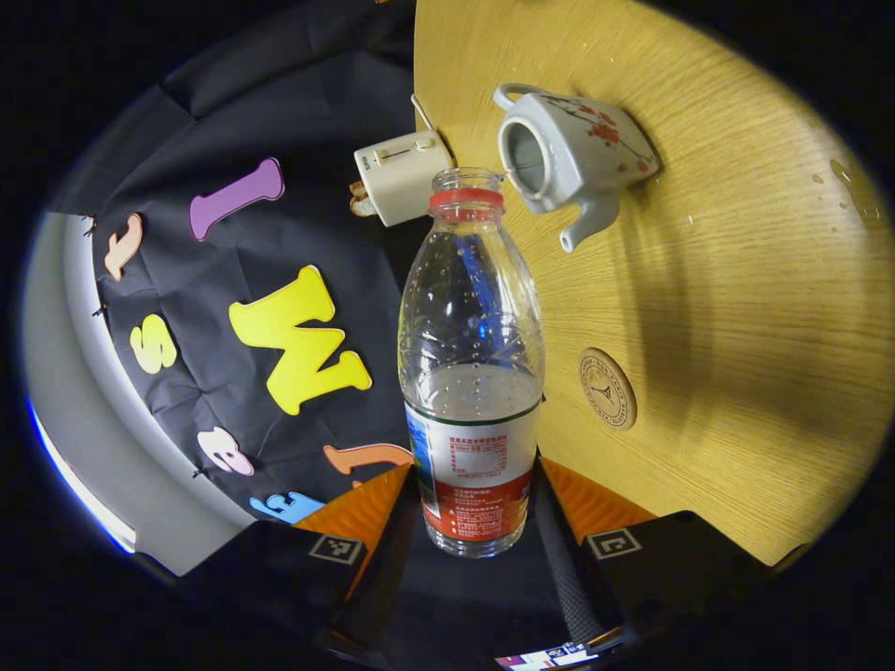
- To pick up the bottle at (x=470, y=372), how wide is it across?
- ~5 cm
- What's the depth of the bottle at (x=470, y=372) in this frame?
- ~10 cm
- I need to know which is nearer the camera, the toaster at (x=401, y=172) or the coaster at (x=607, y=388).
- the coaster
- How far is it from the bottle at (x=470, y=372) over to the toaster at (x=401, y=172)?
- ~44 cm
